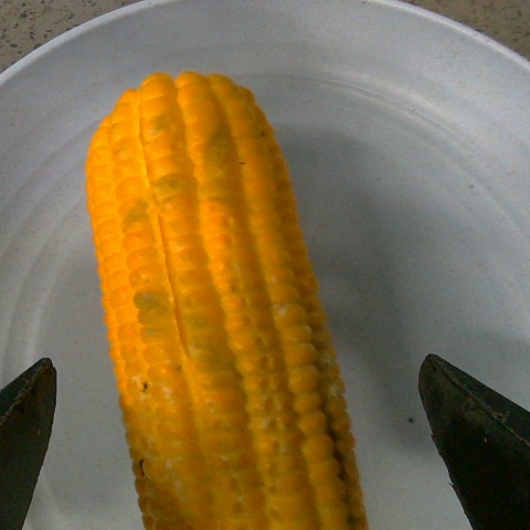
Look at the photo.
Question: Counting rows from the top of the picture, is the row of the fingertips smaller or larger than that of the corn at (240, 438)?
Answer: Smaller

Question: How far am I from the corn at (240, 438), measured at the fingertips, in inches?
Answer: Around 0.8 in

